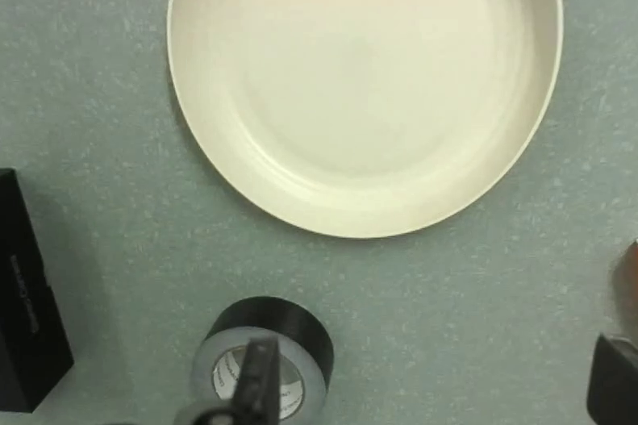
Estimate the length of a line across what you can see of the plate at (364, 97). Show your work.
True span ≈ 24.3 cm
Edges: (184, 115), (543, 115)
Span in pixels = 543 - 184 = 359 px
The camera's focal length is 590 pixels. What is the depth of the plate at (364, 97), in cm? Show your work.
Depth = focal length · true span / span in pixels = 590 · 24.3 / 359 = 39.9 cm
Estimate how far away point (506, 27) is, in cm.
37.7
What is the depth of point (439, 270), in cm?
47.8
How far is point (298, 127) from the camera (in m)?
0.436
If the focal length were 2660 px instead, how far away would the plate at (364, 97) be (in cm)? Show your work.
Depth = focal length · true span / span in pixels = 2660 · 24.3 / 359 = 180.1 cm
